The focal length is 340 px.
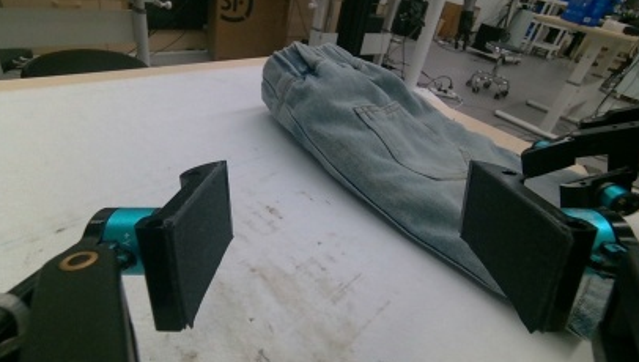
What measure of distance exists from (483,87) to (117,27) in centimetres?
293.0

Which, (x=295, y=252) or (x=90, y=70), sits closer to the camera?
(x=295, y=252)

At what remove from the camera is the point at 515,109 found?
9.142 feet

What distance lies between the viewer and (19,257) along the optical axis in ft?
0.573

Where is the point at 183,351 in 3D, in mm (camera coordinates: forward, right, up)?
(152, -61, -77)

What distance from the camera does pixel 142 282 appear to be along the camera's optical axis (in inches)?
6.95

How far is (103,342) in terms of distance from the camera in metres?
0.046

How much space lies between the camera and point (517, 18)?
364.2cm

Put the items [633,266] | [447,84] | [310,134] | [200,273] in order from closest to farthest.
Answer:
[633,266]
[200,273]
[310,134]
[447,84]

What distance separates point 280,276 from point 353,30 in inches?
52.56

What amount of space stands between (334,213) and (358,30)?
49.97 inches

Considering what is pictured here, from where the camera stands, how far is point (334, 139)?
27.3 cm

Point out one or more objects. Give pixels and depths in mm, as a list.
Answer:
- shorts [376, 132]: 285 mm

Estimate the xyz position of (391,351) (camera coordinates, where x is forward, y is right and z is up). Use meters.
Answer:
(0.172, 0.036, -0.086)

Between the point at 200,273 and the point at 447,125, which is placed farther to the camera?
the point at 447,125

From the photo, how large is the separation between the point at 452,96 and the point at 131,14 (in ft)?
7.280

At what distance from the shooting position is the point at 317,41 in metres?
2.190

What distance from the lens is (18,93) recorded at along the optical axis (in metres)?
0.306
